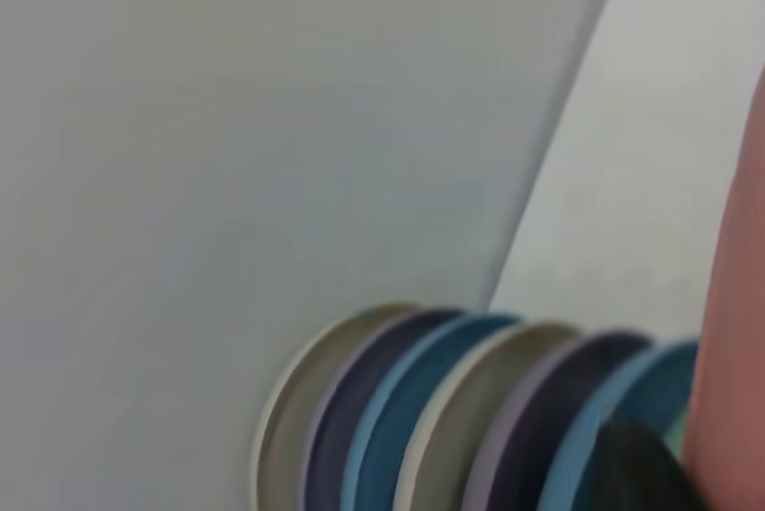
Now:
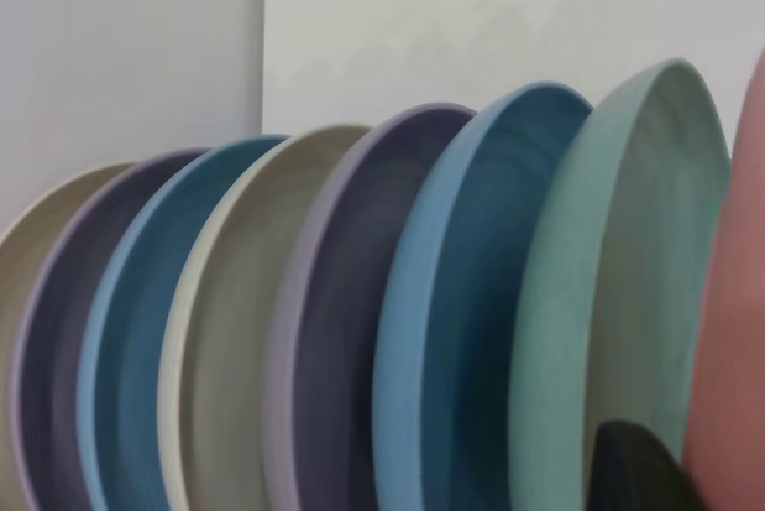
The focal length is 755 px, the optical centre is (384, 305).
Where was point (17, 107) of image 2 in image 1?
[351, 249]
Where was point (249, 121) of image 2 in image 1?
[479, 288]
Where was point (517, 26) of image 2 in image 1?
[701, 279]
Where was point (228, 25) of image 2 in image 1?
[487, 221]
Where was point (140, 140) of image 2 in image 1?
[409, 285]
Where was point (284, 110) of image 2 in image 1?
[507, 287]
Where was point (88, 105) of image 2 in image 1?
[388, 256]
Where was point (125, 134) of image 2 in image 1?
[402, 279]
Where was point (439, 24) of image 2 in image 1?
[642, 260]
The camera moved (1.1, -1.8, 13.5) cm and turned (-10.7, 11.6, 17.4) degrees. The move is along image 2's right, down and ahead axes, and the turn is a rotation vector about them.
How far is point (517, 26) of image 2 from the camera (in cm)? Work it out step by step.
Same point in image 1: (701, 279)
Lens distortion: small
Corrected for the turn = (701, 279) rotated by (10.7, -11.6, -17.4) degrees = (500, 73)
Disparity in y = 73 − 26 = 47 px
Pixels from centre = 73 − 305 = -232 px
Depth = (focal length × move down − pixels from centre × move ahead) ÷ disparity = (755 × (-1.8) − (-232) × 13.5) ÷ 47 = (-1359 − (-3132)) ÷ 47 = 1773 ÷ 47 = 37.7 cm
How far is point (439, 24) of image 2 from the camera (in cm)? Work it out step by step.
Same point in image 1: (642, 260)
Lens distortion: small
Corrected for the turn = (642, 260) rotated by (10.7, -11.6, -17.4) degrees = (442, 69)
Disparity in y = 69 − 24 = 45 px
Pixels from centre = 69 − 305 = -236 px
Depth = (focal length × move down − pixels from centre × move ahead) ÷ disparity = (755 × (-1.8) − (-236) × 13.5) ÷ 45 = (-1359 − (-3186)) ÷ 45 = 1827 ÷ 45 = 40.6 cm
